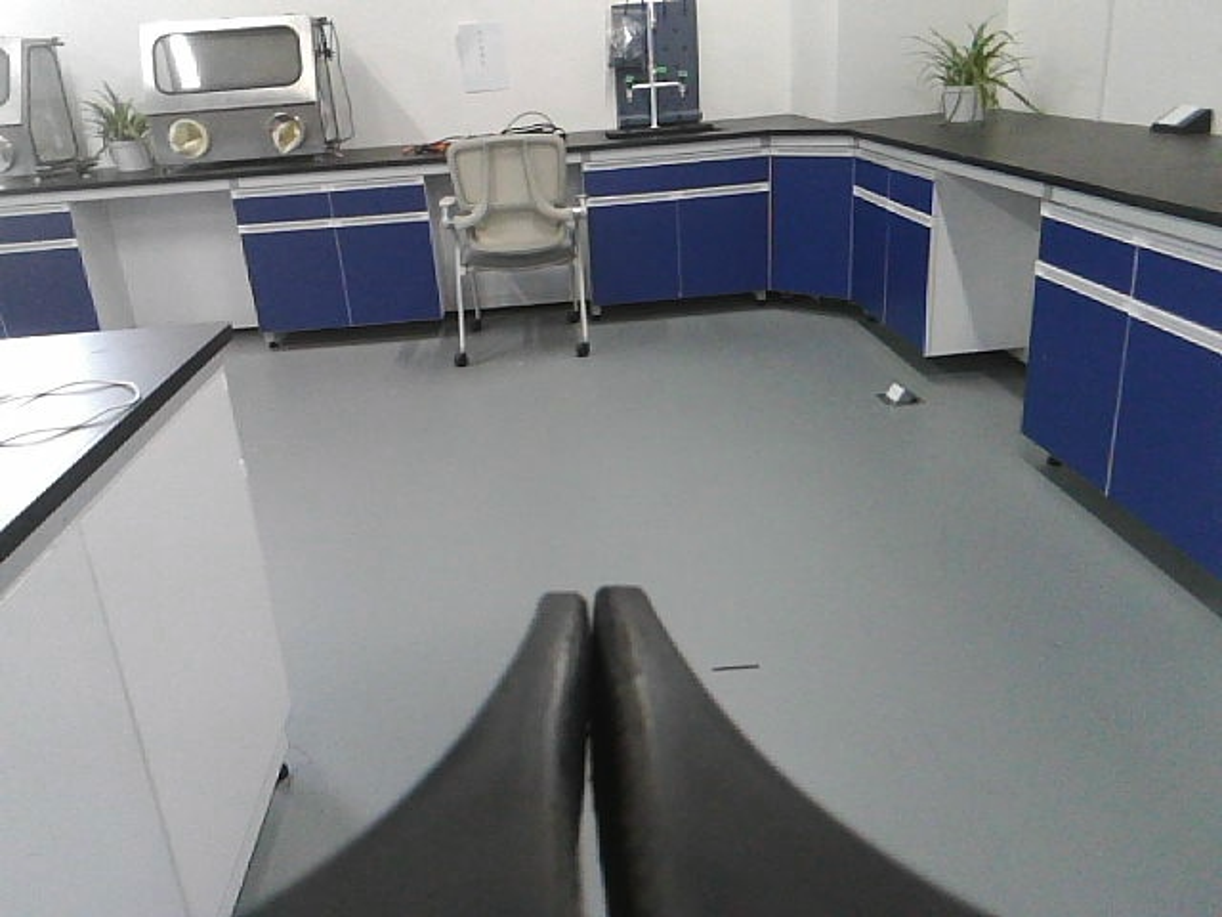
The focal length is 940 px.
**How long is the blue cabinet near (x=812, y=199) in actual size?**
It measures roughly 575mm.

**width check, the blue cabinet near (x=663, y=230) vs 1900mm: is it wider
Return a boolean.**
false

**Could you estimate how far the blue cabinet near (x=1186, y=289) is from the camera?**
Roughly 1819mm.

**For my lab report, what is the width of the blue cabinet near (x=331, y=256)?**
It's about 787mm across.

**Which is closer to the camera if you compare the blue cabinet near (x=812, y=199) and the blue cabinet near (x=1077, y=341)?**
Should be the blue cabinet near (x=1077, y=341).

